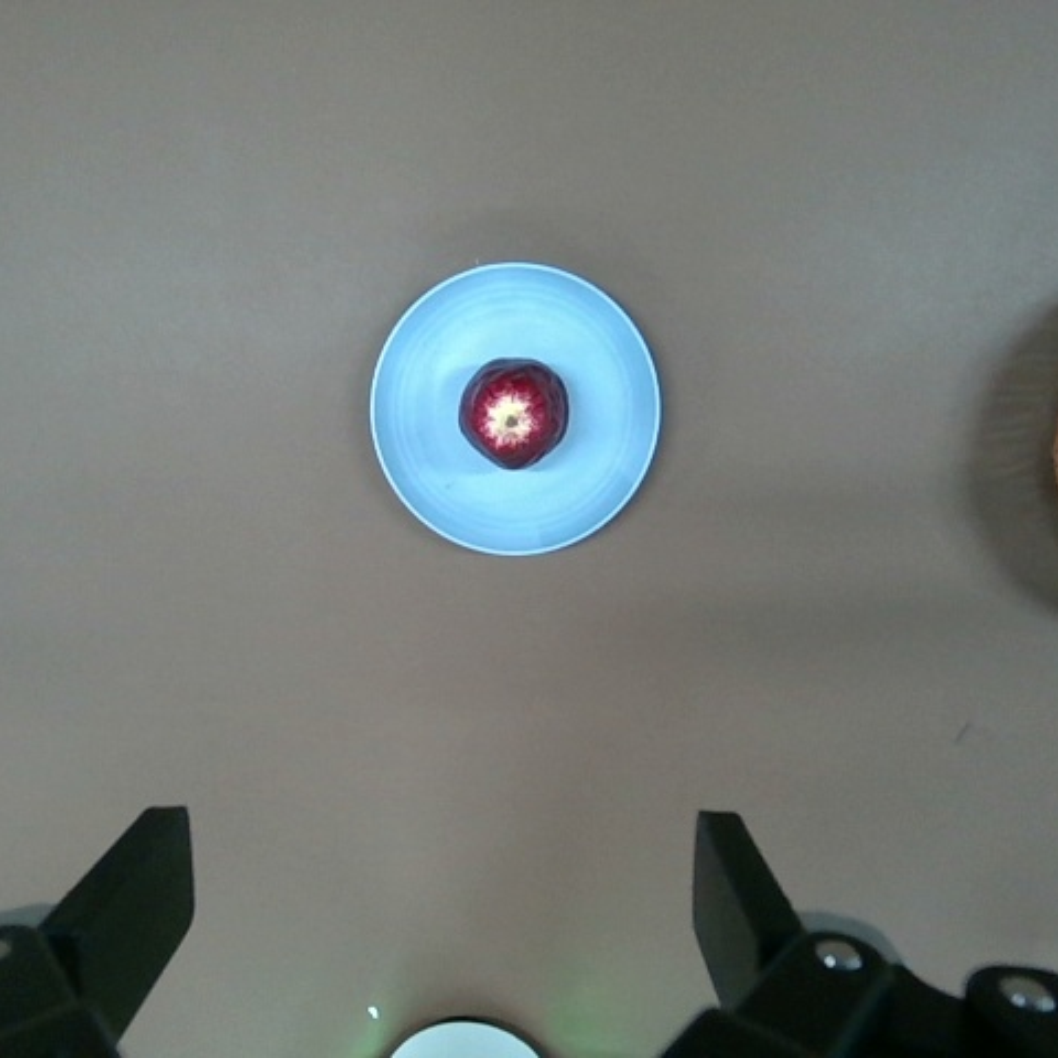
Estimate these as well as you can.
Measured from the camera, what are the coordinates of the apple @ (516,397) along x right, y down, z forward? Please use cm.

(1.3, -8.7, 52.7)

